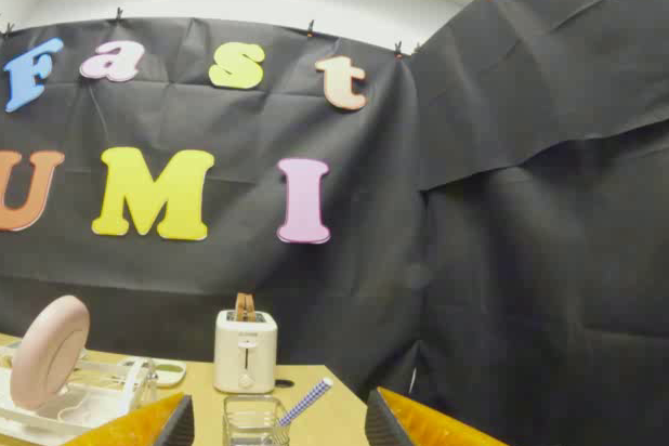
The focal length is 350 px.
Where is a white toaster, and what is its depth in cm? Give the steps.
Position in the image: (246, 338)
Edge pixels: (214, 351), (275, 353)
Apparent size = sqrt((275 - 214)^2 + (353 - 351)^2) = 61 px
Physical size: about 11.8 cm
Depth = focal length * physical size / apparent size = 350 * 11.8 / 61 = 67.7 cm
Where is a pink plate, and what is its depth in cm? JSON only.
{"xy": [53, 341], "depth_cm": 35.6}
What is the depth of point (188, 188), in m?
1.02
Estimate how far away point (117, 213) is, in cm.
95.8
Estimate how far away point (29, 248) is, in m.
0.87
